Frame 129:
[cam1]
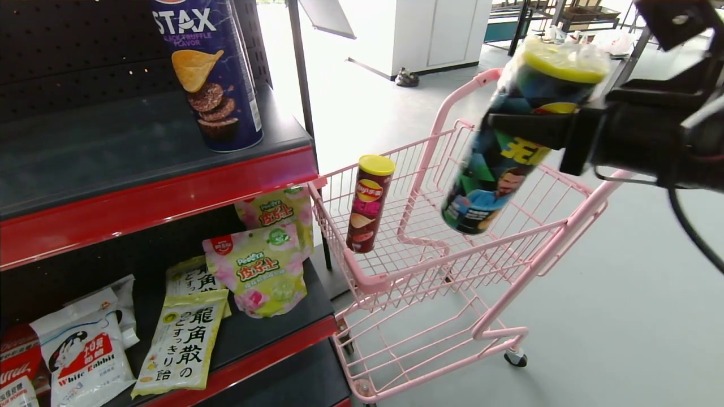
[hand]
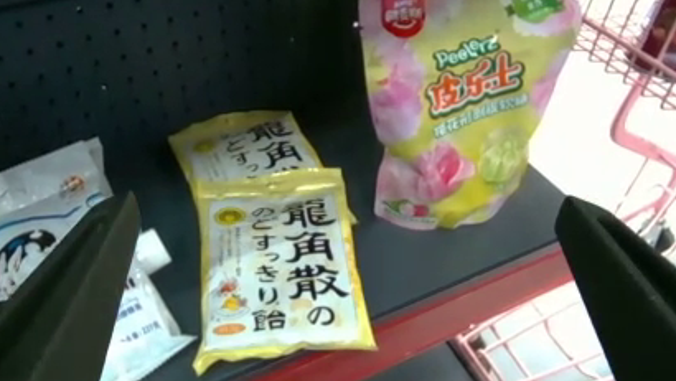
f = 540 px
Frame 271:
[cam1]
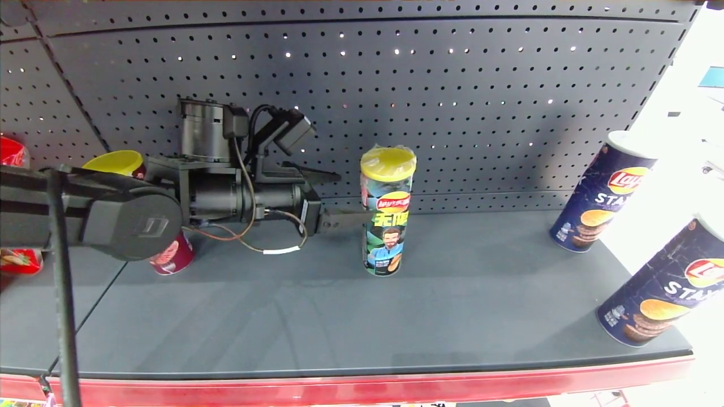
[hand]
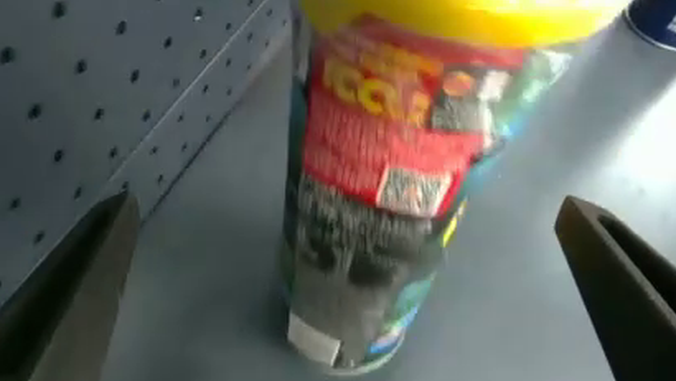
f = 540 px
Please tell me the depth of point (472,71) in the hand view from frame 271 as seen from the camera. Judging by eye, point (472,71) in the hand view from frame 271 is 10.7cm from the camera.
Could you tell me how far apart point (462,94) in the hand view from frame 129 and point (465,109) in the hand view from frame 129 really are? The 3D distance between point (462,94) in the hand view from frame 129 and point (465,109) in the hand view from frame 129 comes to 1.4cm.
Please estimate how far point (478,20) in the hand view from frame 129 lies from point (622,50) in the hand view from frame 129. The straight-line distance between point (478,20) in the hand view from frame 129 and point (622,50) in the hand view from frame 129 is 19.7cm.
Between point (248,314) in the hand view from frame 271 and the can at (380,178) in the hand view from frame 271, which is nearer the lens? In the depth comparison of the can at (380,178) in the hand view from frame 271 and point (248,314) in the hand view from frame 271, the closer one is the can at (380,178) in the hand view from frame 271.
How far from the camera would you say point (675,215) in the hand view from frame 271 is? The distance from the camera to point (675,215) in the hand view from frame 271 is 33.4cm.
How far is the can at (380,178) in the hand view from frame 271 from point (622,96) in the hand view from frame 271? The actual distance between the can at (380,178) in the hand view from frame 271 and point (622,96) in the hand view from frame 271 is close to 32.6cm.
